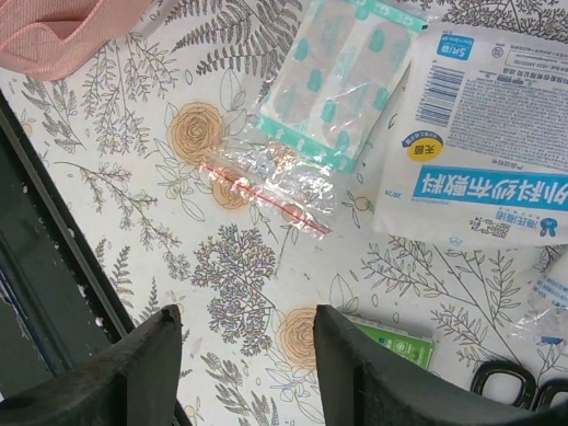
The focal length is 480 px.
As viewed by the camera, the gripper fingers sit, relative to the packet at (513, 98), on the left.
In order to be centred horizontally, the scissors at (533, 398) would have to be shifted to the left.
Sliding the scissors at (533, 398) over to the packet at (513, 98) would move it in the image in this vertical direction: up.
